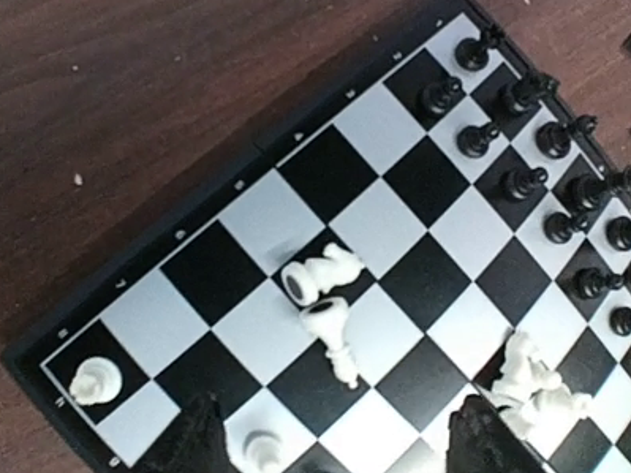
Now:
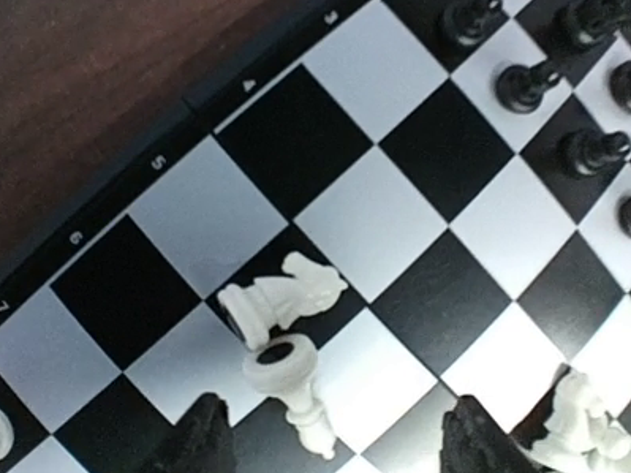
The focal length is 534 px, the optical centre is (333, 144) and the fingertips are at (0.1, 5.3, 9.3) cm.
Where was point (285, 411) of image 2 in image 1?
[325, 350]
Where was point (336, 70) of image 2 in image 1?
[354, 128]
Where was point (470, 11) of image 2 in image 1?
[440, 90]
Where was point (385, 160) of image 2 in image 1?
[386, 187]
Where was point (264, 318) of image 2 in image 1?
[316, 282]
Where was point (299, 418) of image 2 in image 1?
[334, 354]
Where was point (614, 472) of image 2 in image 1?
[553, 407]
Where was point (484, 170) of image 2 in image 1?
[450, 194]
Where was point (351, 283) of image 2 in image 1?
[366, 266]
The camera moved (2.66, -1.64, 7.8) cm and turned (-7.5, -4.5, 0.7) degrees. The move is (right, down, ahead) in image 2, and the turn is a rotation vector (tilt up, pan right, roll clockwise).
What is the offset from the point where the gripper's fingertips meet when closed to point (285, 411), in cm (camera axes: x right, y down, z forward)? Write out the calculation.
Match in image 1: (325, 350)
Lens distortion: noticeable, but triangulation still works here
Without the rotation = (325, 350) rotated by (7.5, 4.5, -0.7) degrees = (369, 273)
Parallax in y = 273 − 411 = -138 px
Pixels from centre = 273 − 144 = 129 px
Depth = (focal length × move down − pixels from centre × move ahead) ÷ parallax = (534 × (-1.64) − 129 × 7.8) ÷ (-138) = (-875.76 − 1006.2) ÷ (-138) = -1881.96 ÷ (-138) = 13.6 cm
Right of the camera ≈ -1.3 cm
Down from the camera ≈ 7.4 cm
From the fingertips = (right, down, depth) − fingertips = (-1.3, 7.4, 13.6) − (0.1, 5.3, 9.3) = (-1.4, 2.1, 4.3) cm
Between the fingers? no
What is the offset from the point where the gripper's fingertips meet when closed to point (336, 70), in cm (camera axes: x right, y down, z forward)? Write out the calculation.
Match in image 1: (354, 128)
Lens distortion: small
Without the rotation = (354, 128) rotated by (7.5, 4.5, -0.7) degrees = (396, 56)
Parallax in x = 396 − 336 = 60 px
Pixels from centre = 396 − 333 = 63 px
Depth = (focal length × move right − pixels from centre × move ahead) ÷ parallax = (534 × 2.66 − 63 × 7.8) ÷ 60 = (1420.44 − 491.4) ÷ 60 = 929.04 ÷ 60 = 15.5 cm
Right of the camera = (x − centre x) × depth ÷ focal length = (336 − 333) × 15.5 ÷ 534 = 0.1 cm
Down from the camera = (y − centre y) × depth ÷ focal length = (70 − 144) × 15.5 ÷ 534 = -2.1 cm
From the fingertips = (right, down, depth) − fingertips = (0.1, -2.1, 15.5) − (0.1, 5.3, 9.3) = (0.0, -7.4, 6.2) cm
Between the fingers? no
